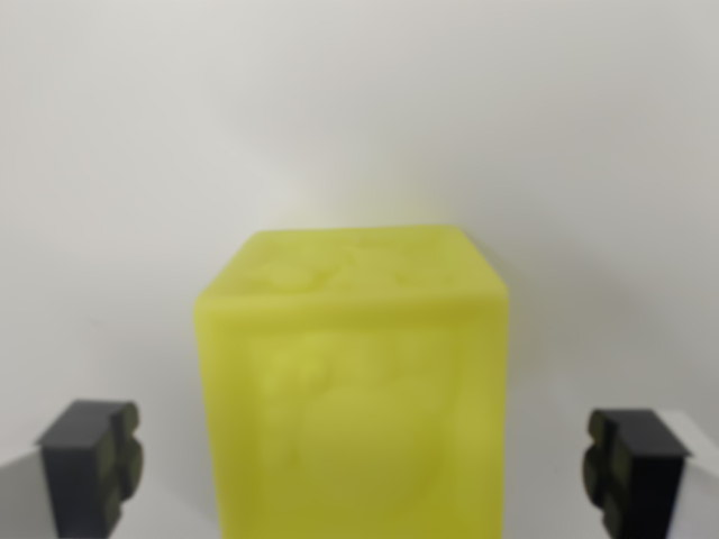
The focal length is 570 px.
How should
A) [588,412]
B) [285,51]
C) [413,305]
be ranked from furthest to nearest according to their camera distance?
[588,412], [285,51], [413,305]

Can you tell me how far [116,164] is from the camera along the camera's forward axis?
137 mm

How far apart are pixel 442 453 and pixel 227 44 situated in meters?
0.100

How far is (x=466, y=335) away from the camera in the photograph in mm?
98

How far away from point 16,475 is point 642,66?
0.146 meters

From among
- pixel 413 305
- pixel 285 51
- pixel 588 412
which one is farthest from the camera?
pixel 588 412

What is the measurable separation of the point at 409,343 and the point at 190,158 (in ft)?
0.243

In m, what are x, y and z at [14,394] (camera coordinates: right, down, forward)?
(-0.095, 0.033, 0.153)

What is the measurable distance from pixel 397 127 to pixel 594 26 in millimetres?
50

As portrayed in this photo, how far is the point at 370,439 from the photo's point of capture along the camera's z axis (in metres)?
0.104

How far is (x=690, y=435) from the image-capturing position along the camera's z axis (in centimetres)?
9.5

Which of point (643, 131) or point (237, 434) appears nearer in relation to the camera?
point (237, 434)

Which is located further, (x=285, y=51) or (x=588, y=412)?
(x=588, y=412)

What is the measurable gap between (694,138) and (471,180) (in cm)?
5.4

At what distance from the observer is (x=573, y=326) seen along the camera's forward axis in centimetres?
15.0

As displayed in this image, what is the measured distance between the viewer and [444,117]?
0.135 metres

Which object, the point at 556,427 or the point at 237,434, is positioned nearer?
the point at 237,434

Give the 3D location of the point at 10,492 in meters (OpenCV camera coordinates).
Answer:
(-0.051, 0.032, 0.081)

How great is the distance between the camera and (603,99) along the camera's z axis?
13.4 cm

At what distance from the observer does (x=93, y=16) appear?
5.05 inches

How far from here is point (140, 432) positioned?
154mm

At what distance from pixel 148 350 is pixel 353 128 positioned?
79 millimetres

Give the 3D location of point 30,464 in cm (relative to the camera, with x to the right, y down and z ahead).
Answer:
(-5.0, 2.9, 8.5)
